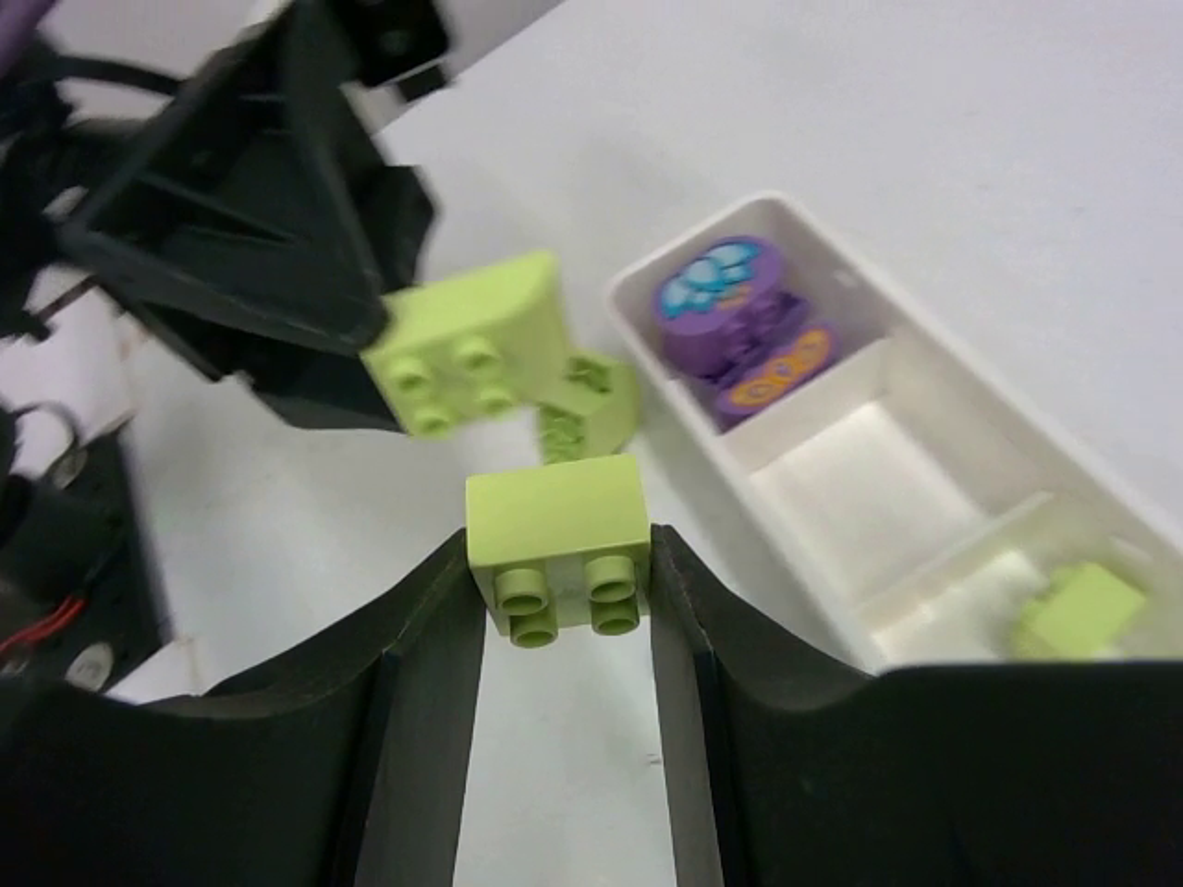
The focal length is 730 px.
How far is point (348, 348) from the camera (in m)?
0.164
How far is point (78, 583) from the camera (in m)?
0.421
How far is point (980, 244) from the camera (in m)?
0.353
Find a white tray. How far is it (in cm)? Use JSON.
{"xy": [914, 494], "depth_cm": 29.7}
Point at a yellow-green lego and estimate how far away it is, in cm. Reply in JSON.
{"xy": [557, 531], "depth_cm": 12.6}
